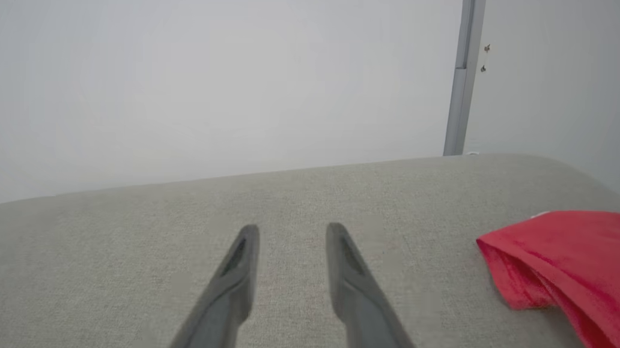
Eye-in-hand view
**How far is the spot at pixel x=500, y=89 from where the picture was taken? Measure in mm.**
633

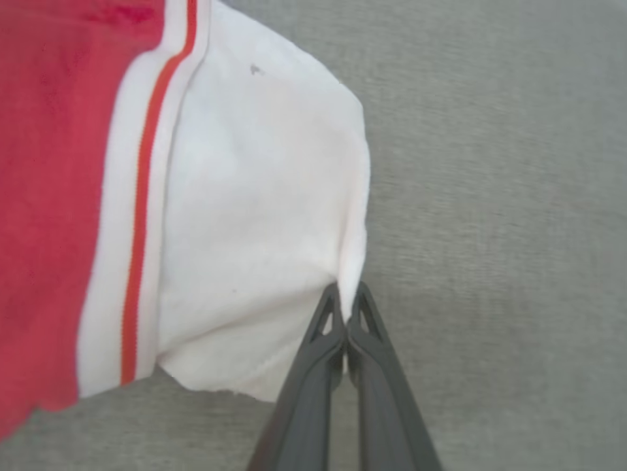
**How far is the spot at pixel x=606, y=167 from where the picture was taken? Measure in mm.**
189

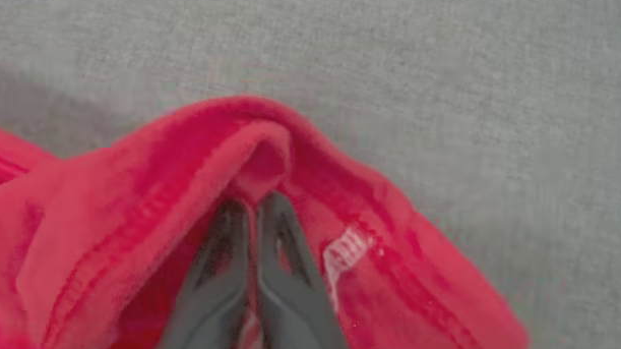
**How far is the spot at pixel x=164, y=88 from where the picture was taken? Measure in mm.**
190

